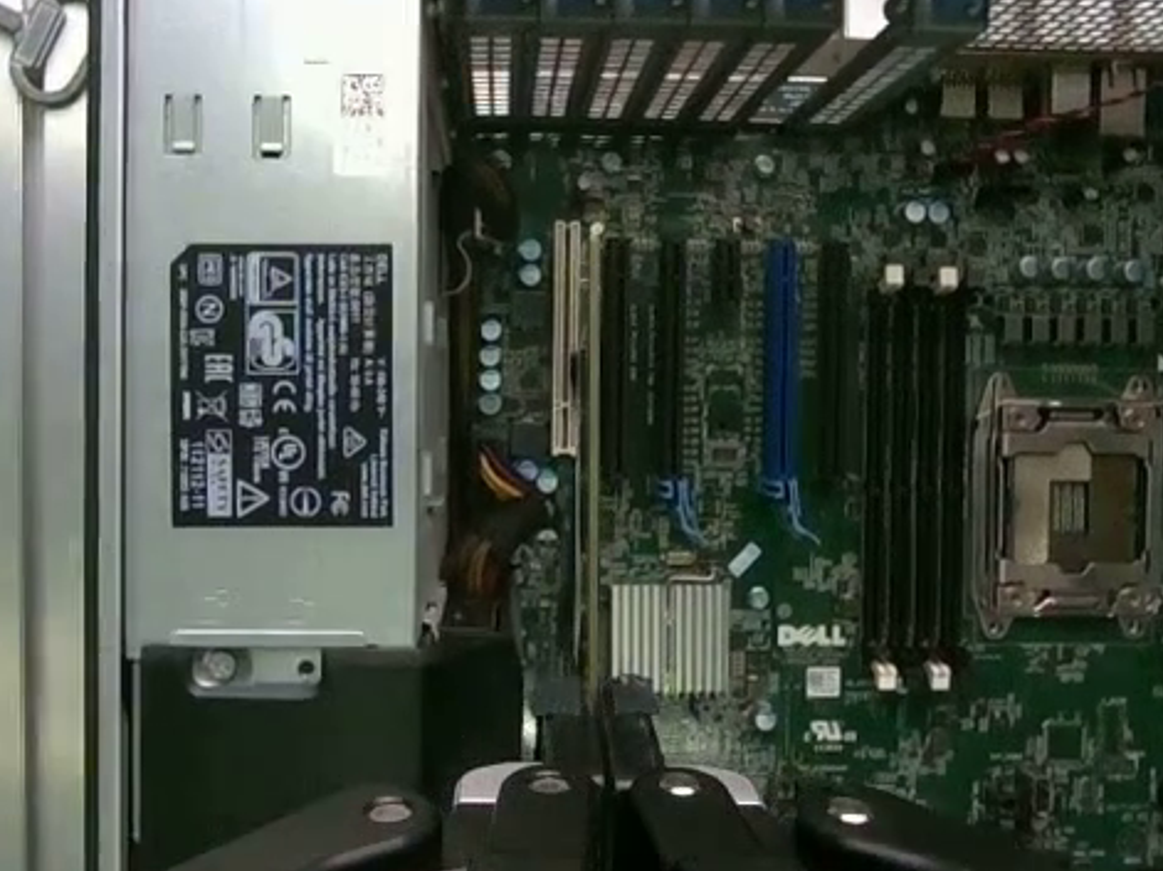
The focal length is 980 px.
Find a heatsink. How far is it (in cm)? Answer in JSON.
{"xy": [670, 635], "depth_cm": 36.3}
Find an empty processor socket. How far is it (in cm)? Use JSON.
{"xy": [1072, 502], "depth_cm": 37.3}
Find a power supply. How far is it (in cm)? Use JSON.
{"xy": [270, 381], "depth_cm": 22.0}
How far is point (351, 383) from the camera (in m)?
0.221
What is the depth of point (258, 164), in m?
0.220
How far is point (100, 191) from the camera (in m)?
0.218
